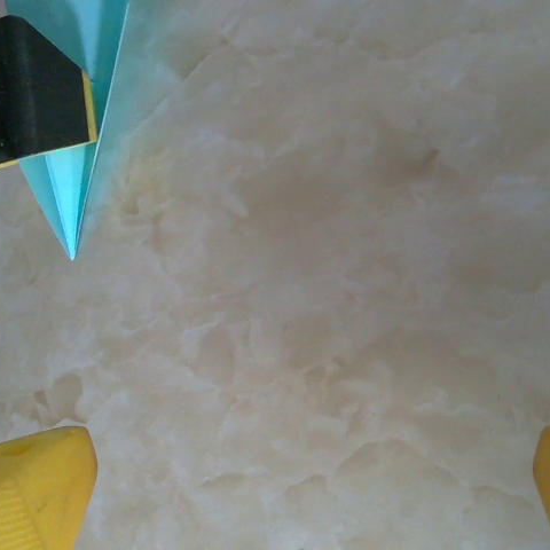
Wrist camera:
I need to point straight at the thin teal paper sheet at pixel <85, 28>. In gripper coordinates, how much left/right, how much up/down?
You'd move 13.0 centimeters left and 9.1 centimeters up.
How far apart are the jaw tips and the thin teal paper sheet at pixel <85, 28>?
27.6 centimeters in a straight line.
